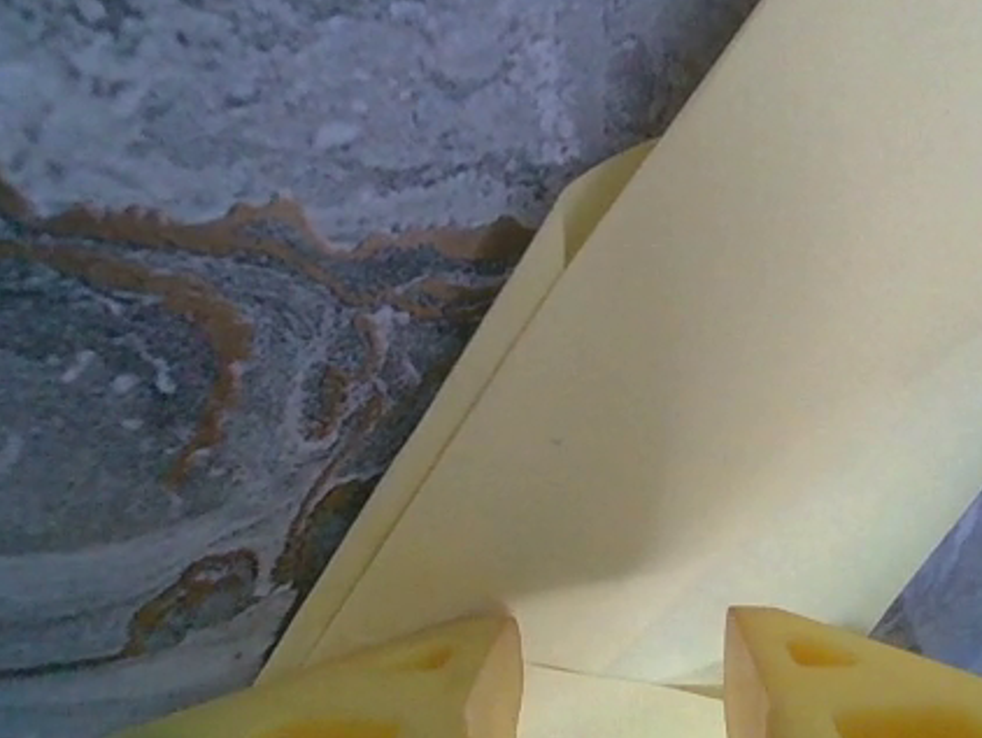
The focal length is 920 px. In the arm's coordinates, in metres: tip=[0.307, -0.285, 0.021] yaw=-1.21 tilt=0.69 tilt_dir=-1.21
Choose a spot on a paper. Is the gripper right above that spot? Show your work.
Paper: at (936, 161)
Spot straight below the gripper: (576, 627)
Error right in the image ≈ 0.052 m
Error up in the image ≈ 0.041 m
Image right, in the arm's axes = (cos(yaw), sin(yaw)) = (cos(-1.21), sin(-1.21)) = (0.353, -0.936)
Image up, in the arm's axes = (-sin(yaw), cos(yaw)) = (0.936, 0.353)
Move = error right × image right + error up × image up = 0.052 × (0.353, -0.936) + 0.041 × (0.936, 0.353) = (0.057, -0.034) m
Target = tip + move = (0.307, -0.285) + (0.057, -0.034) = (0.364, -0.319) m
Distance to move = √(0.057² + (-0.034)²) = 0.066 m
Lined up (within 0.02 m)? 0.066 ≥ 0.02, so no
